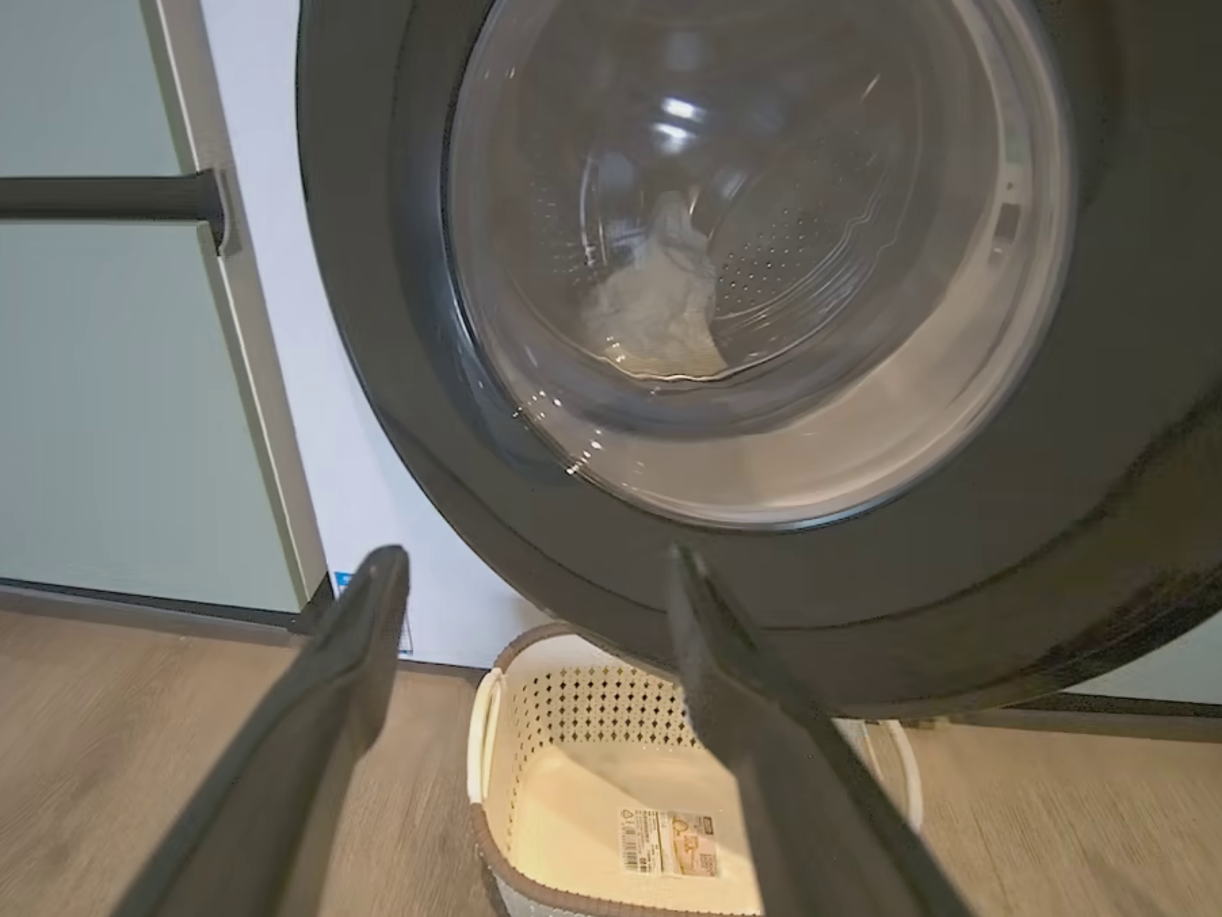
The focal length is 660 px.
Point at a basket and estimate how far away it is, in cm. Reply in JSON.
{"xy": [596, 677], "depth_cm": 60.7}
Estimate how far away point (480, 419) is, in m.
0.486
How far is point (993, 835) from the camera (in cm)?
57.3
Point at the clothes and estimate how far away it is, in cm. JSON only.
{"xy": [657, 312], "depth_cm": 47.1}
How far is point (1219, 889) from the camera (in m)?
0.528
